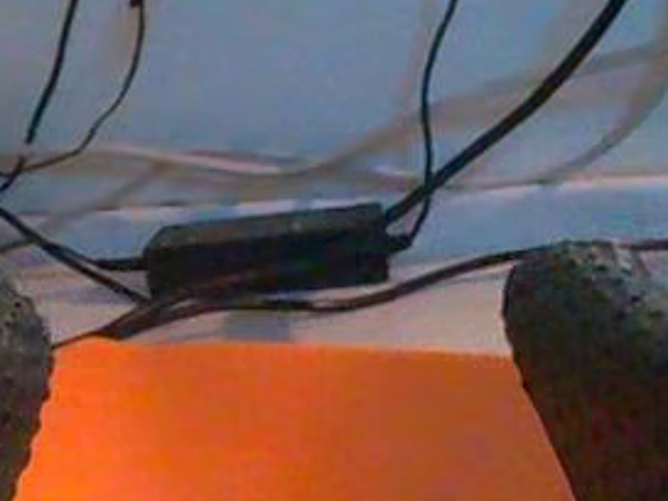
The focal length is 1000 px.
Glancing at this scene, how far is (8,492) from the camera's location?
3.65 inches

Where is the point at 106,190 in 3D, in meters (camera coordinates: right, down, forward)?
(-0.136, -0.035, 0.581)

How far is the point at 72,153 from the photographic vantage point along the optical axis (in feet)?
1.89

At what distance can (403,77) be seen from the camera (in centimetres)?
52.0

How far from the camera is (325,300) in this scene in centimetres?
49.2

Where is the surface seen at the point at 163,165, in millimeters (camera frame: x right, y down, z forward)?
(-99, -49, 569)

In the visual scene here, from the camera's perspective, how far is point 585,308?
0.10 m

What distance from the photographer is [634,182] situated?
0.53 meters

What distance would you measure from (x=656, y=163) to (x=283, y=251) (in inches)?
7.70

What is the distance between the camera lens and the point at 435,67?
514 millimetres

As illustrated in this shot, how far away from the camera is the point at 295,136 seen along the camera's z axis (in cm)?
54.6

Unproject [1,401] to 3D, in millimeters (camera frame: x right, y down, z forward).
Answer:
(-32, 14, 91)

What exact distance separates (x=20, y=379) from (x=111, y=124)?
0.49 meters

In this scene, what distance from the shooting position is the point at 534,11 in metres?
0.49
